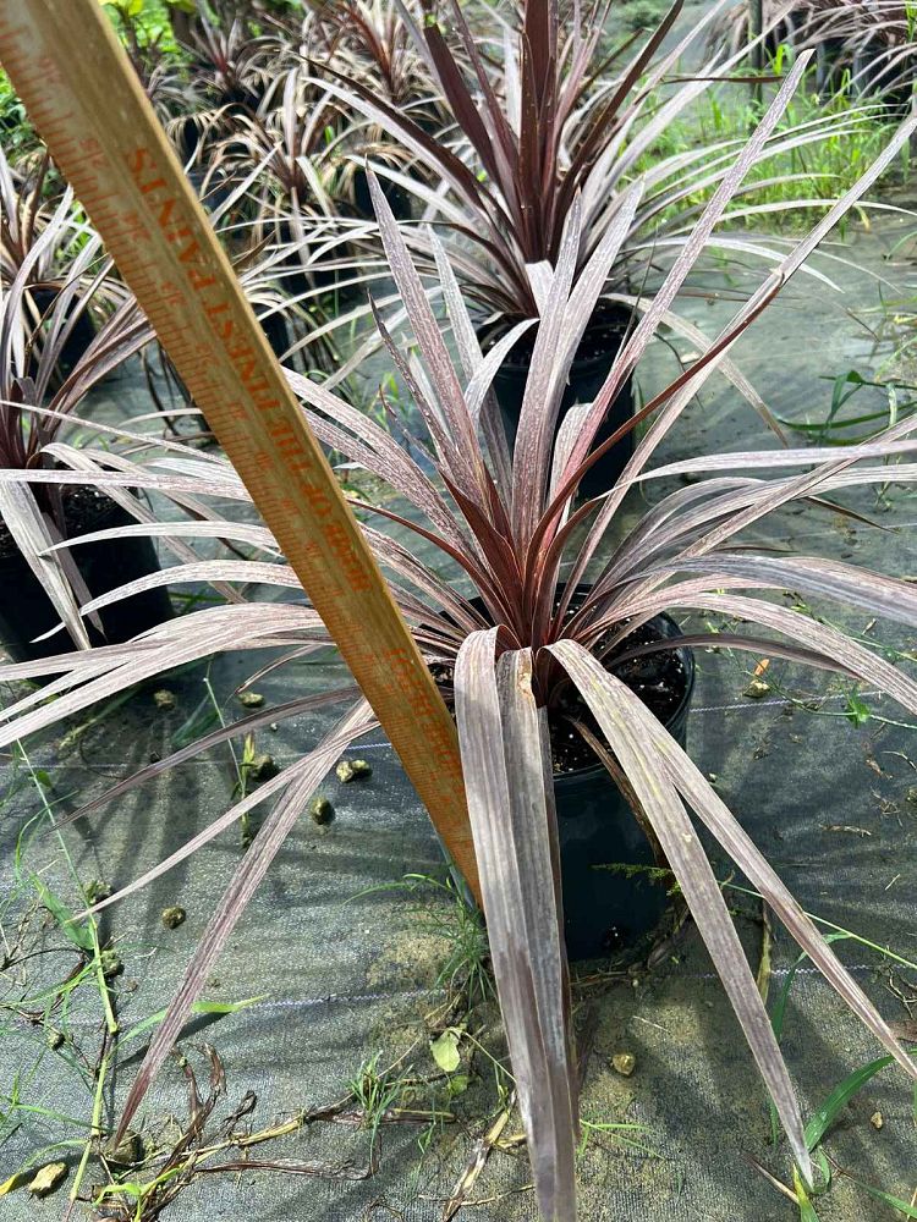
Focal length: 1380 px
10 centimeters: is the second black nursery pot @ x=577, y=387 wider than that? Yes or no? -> yes
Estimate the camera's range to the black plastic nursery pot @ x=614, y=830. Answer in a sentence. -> The depth is 104 centimeters.
